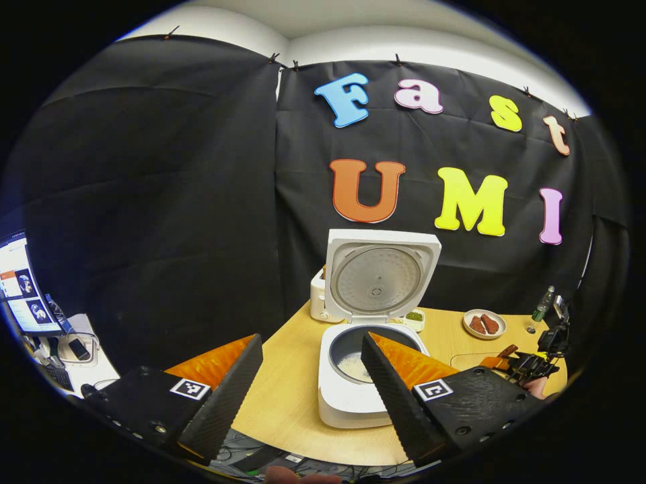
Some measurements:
**ok so the pot @ (352,353) and the rice cooker @ (349,397), which one is further away from the camera in this shot**
The pot.

**Say whether the spot at pixel (322,239) sits closer to the lens than the spot at pixel (383,382) does.**
No.

**Which lies at a shorter distance from the camera: the spot at pixel (378,138) or the spot at pixel (154,280)?**
The spot at pixel (154,280).

**Q: distance between the rice cooker @ (349,397) and the pot @ (352,353)? Round it.**
20 cm.

**At what distance from the camera does the spot at pixel (234,109) appear? Round it.**
64 cm.

**Using depth, how far is the spot at pixel (234,109) from the spot at pixel (383,382)? Round it.**
96 cm.

